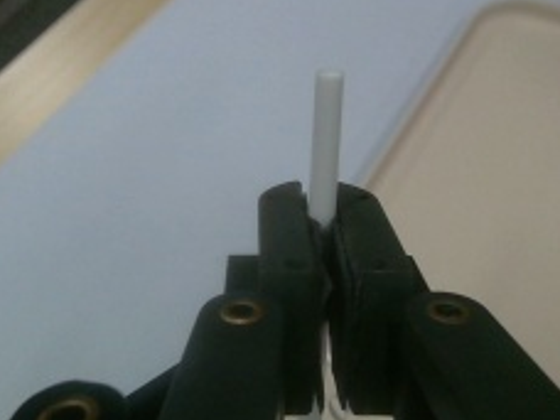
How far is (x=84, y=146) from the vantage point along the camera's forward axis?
0.369m

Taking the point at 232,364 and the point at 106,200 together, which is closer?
the point at 232,364

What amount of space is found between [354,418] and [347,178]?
0.142m

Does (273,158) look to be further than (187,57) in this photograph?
No

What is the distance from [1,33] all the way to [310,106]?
145.5 centimetres

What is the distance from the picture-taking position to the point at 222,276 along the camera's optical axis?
311mm

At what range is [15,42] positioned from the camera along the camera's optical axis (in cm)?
145.8

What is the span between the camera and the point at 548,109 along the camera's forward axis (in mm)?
344

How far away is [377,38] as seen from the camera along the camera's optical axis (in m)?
0.394

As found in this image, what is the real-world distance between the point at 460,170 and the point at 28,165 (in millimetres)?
289

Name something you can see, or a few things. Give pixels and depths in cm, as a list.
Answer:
- white chopstick (325, 141): 9.6 cm

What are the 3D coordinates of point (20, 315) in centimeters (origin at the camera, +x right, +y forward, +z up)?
(-15.3, 31.0, -6.3)

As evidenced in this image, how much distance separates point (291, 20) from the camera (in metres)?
0.413

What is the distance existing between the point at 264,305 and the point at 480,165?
0.938 ft

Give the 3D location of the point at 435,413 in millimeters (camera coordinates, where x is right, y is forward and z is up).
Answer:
(18, 64, -24)

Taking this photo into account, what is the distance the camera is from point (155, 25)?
1.398ft

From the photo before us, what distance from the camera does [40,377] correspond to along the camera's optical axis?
0.956 feet

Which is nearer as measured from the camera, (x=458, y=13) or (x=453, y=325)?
(x=453, y=325)
